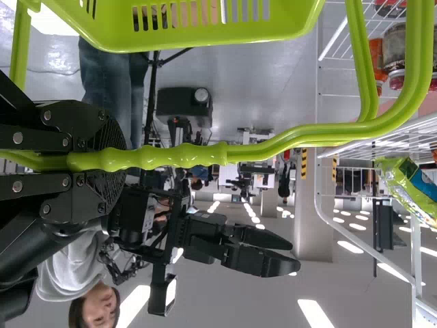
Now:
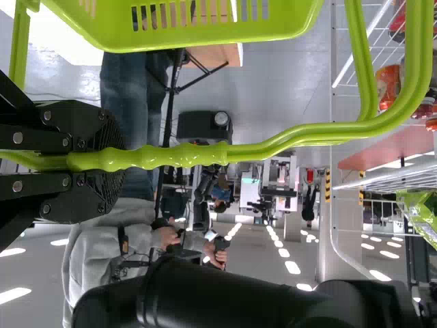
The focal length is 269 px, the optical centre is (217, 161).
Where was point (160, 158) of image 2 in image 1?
moved
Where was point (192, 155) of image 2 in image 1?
moved
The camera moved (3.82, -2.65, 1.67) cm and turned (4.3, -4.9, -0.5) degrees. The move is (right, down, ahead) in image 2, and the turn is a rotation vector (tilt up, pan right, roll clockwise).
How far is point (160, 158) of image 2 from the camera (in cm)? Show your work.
Same point in image 1: it moved, so can't triangulate
Estimated depth: about 16.5 cm
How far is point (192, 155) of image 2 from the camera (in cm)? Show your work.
Same point in image 1: it moved, so can't triangulate
Estimated depth: about 16.6 cm
